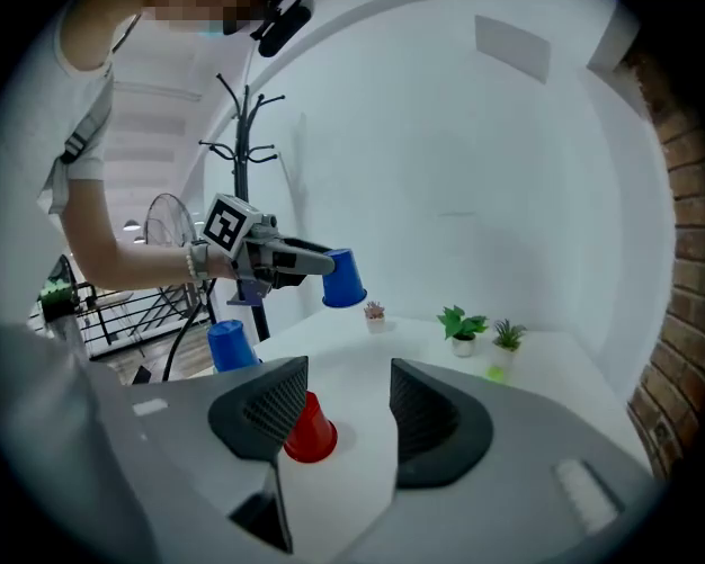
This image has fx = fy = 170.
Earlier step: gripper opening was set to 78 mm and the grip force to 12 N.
how much deeper in the frame is the surface at column 488, row 303 than the red cup near column 310, row 431
[cm] Digits only.
Answer:
24.4
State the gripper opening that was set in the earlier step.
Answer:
78 mm
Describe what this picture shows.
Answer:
A person uses a hand-held gripper to hold a blue cup above a white table with another blue cup, a red cup and three small potted plants, seen from between the jaws of a second gripper.
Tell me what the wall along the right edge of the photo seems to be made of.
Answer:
It seems to be made of brick.
